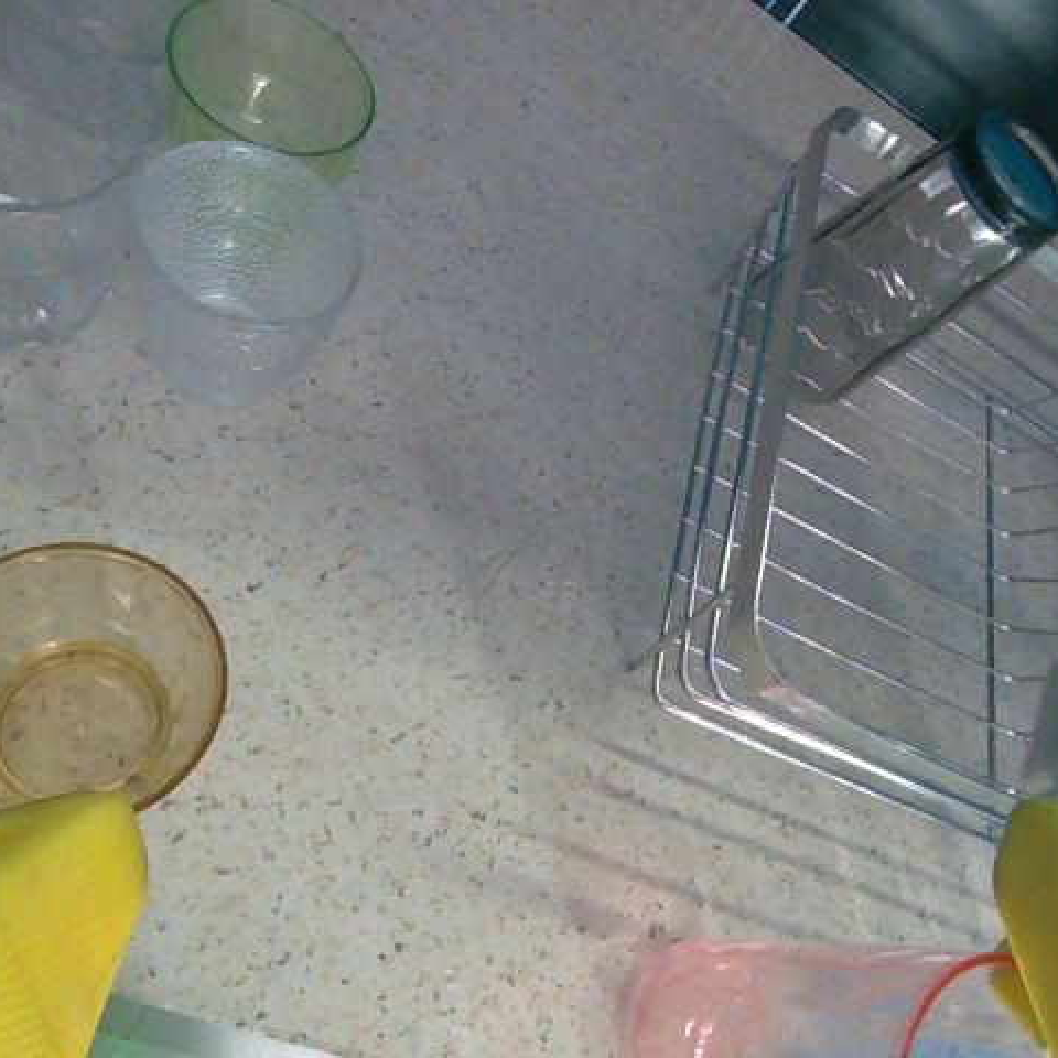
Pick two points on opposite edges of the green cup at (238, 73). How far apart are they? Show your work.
Physical span ~ 7.3 cm
Endpoints: (166, 54), (372, 109)
Apparent span = sqrt((372 - 166)**2 + (109 - 54)**2) = 213 px
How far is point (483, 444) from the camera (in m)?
0.387
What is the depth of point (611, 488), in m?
0.411
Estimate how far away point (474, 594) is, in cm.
35.9
